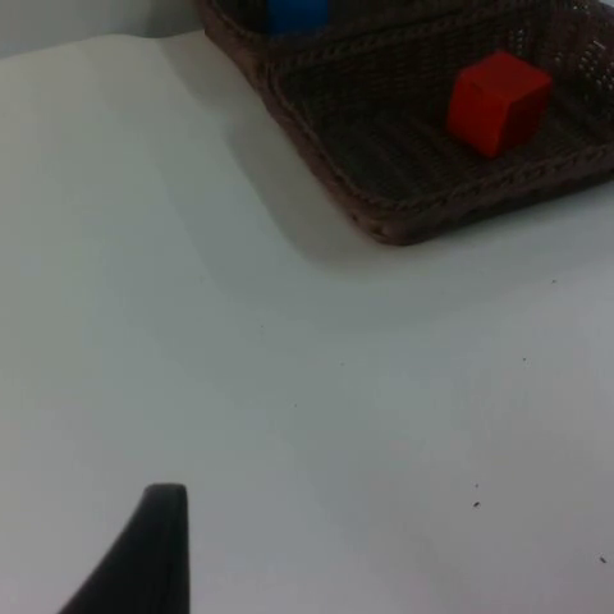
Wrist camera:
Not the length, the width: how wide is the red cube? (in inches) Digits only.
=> 2.8
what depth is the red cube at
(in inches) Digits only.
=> 22.0
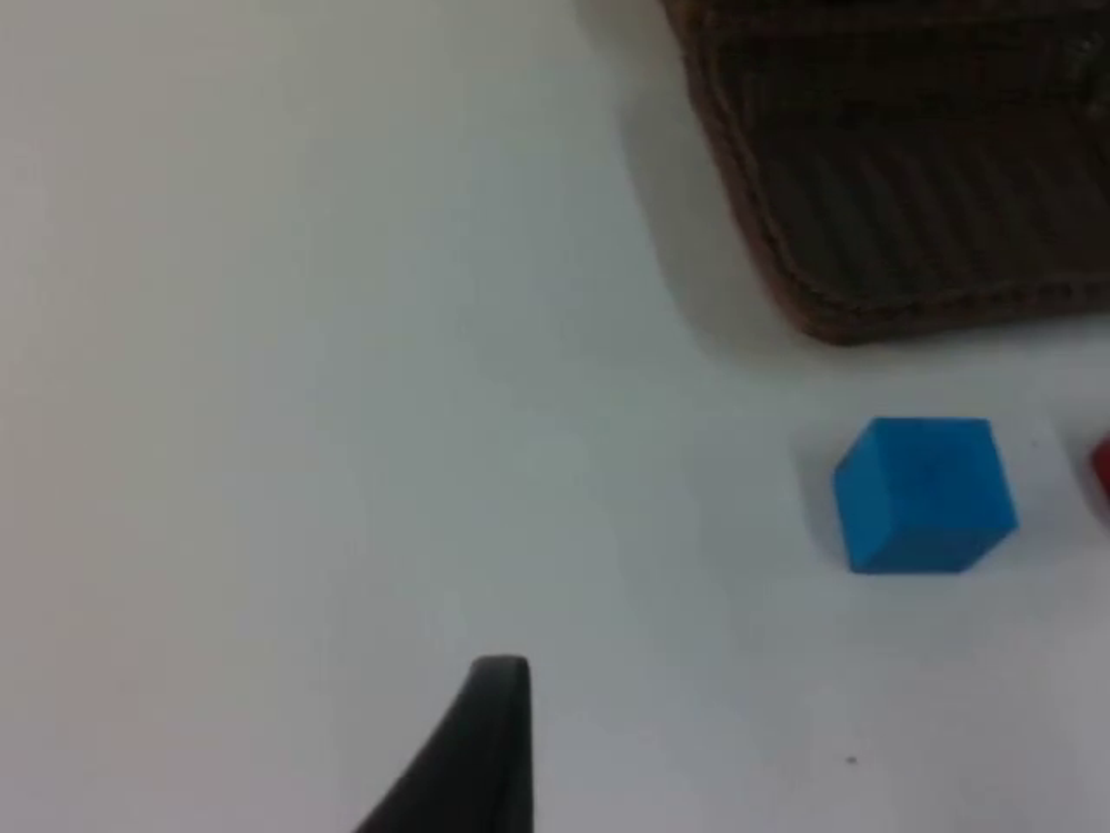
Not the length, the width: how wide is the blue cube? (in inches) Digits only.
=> 2.8
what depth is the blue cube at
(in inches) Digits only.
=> 16.2
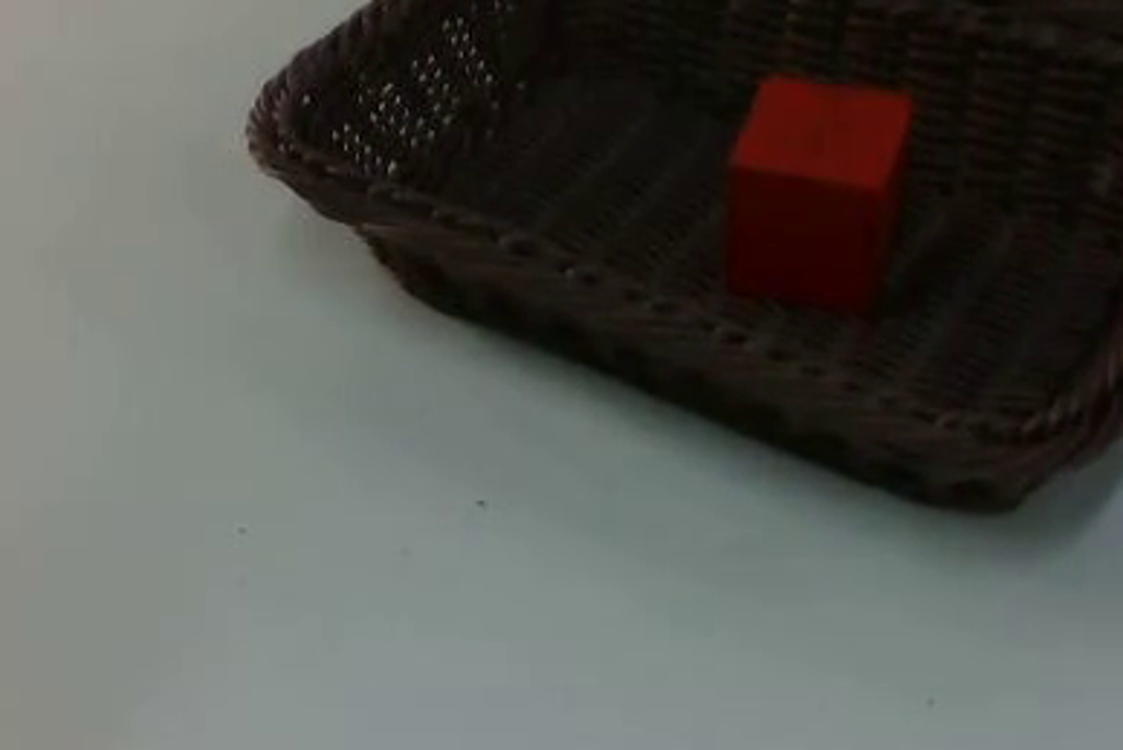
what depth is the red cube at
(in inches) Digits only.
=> 21.0
